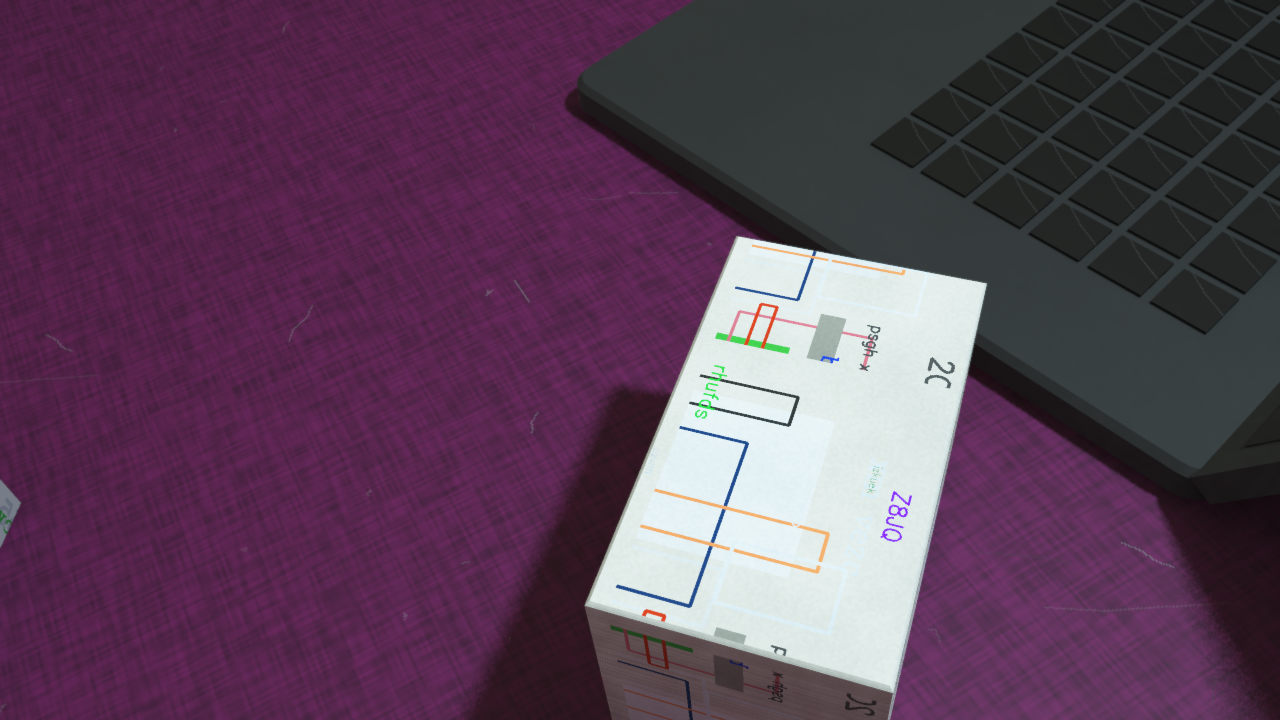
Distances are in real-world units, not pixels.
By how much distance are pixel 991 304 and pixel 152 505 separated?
22.9 cm

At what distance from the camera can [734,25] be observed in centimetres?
41.0

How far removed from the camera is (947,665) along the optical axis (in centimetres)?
27.2

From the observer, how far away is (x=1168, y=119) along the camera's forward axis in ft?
1.19

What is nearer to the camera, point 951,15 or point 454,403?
point 454,403

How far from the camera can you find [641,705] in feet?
0.81

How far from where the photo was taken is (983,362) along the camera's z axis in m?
0.32

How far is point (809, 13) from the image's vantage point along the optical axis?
0.41m

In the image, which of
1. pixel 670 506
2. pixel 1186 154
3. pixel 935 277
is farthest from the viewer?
pixel 1186 154

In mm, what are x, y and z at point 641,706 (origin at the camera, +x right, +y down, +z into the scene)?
(0, 71, 246)

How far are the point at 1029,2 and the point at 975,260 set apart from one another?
0.12 meters

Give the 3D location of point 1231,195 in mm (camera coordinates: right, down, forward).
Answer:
(167, -46, 340)

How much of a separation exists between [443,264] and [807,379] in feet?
0.51

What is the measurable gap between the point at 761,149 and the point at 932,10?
0.294ft

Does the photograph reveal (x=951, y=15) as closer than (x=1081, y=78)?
No

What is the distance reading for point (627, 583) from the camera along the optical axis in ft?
0.72

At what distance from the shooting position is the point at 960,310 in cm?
25.4
